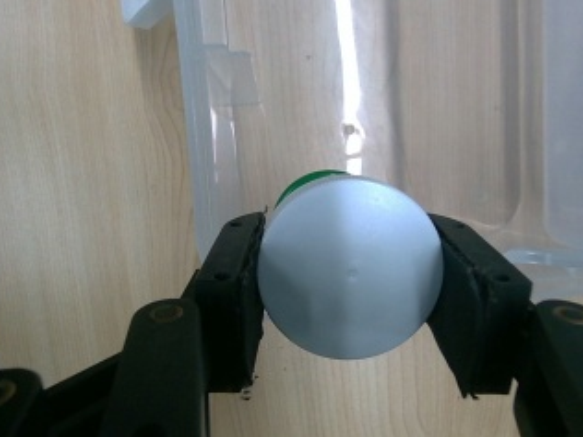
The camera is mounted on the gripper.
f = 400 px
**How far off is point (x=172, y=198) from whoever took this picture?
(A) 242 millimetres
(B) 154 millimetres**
A

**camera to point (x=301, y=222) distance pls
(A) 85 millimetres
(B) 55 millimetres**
A

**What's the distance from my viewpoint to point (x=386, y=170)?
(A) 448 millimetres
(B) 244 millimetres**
B

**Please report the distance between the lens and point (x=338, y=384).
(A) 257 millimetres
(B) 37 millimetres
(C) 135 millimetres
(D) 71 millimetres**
A

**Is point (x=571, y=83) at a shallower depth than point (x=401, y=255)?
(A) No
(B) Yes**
A

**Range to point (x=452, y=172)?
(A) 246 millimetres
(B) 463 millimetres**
A

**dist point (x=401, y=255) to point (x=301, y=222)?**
23 millimetres

